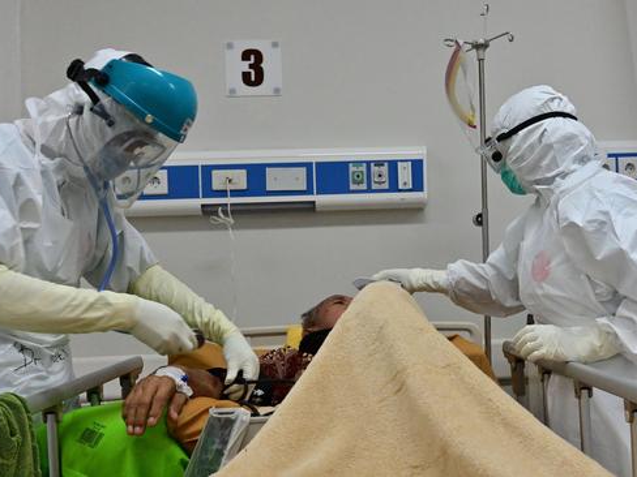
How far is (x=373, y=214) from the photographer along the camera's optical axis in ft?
8.52

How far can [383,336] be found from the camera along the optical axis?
42.0 inches

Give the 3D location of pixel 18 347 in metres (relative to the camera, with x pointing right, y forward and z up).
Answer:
(-0.63, 1.50, -0.23)

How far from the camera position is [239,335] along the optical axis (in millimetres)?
1903

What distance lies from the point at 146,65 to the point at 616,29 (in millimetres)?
1879

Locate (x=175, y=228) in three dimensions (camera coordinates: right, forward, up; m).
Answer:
(-0.51, 2.55, 0.04)

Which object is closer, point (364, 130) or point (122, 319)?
point (122, 319)

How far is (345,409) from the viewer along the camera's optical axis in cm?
101

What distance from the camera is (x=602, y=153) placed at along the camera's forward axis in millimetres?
2558

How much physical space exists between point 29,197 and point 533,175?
4.02 ft

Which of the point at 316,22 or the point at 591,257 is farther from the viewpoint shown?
the point at 316,22

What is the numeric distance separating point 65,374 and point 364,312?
2.76ft

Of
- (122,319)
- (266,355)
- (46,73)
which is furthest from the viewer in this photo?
(46,73)

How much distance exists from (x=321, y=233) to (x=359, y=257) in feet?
0.53

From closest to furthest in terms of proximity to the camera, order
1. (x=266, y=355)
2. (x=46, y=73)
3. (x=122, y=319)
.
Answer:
(x=122, y=319)
(x=266, y=355)
(x=46, y=73)

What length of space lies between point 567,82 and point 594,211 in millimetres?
1171

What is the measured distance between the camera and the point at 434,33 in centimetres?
262

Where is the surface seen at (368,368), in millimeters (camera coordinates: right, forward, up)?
(73, 1047, -190)

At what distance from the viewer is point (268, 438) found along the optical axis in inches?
37.8

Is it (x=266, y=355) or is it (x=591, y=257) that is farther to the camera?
(x=266, y=355)

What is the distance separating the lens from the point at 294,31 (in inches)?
102

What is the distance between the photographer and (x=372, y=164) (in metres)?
2.54

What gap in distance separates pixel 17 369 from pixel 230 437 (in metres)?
0.56
